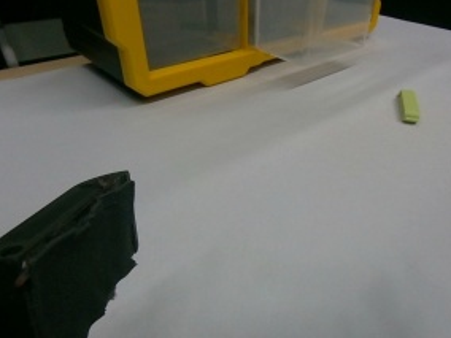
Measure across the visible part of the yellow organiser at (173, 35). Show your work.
Real size ≈ 30.9 cm
Opposite edges: (69, 39), (354, 39)
Size in pixels = 354 - 69 = 285 px
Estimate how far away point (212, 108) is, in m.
0.308
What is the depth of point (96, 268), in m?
0.073
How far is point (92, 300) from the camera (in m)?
0.072
